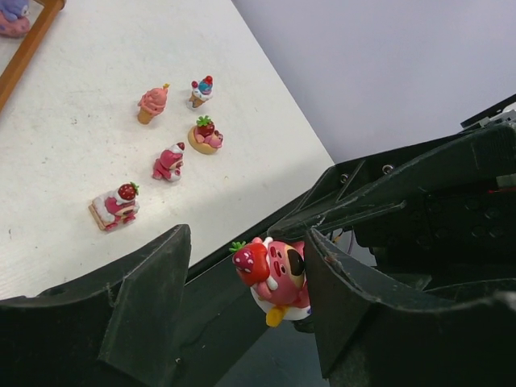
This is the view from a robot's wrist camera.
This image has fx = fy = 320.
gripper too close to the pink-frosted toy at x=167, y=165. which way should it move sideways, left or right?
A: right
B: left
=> A
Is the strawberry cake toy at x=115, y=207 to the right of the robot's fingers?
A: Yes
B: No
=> B
